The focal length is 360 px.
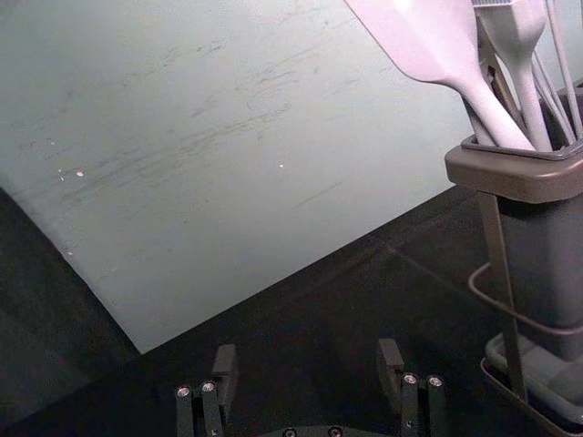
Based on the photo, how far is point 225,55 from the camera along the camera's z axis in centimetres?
60.7

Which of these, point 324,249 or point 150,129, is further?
point 324,249

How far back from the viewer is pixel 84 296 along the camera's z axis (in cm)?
59.9

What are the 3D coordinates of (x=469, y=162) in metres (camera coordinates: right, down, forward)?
(0.106, -0.030, 0.215)

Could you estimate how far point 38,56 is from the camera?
524 millimetres

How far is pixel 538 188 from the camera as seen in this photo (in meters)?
0.19

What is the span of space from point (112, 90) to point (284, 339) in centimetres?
46.5

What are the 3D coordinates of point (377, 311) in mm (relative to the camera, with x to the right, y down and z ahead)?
(97, 114, 413)

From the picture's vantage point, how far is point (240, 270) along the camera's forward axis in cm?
73.2

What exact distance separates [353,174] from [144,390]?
536 millimetres

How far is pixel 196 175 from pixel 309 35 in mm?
323

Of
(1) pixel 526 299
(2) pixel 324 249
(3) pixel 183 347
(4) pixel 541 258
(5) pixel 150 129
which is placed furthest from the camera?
(2) pixel 324 249

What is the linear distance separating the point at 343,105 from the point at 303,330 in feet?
1.49

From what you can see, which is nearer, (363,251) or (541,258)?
(541,258)

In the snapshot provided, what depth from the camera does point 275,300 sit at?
1.574 feet

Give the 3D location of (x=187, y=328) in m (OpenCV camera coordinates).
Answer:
(-0.215, 0.235, 0.729)

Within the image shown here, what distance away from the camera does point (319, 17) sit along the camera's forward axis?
2.097 feet

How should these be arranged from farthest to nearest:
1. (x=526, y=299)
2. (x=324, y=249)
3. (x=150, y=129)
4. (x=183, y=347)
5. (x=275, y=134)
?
(x=324, y=249) > (x=275, y=134) > (x=150, y=129) > (x=183, y=347) > (x=526, y=299)

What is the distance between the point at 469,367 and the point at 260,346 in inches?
8.84

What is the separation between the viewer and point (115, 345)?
2.064 feet

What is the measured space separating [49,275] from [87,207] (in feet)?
0.40

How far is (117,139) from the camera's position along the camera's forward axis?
23.23 inches

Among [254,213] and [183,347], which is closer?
[183,347]
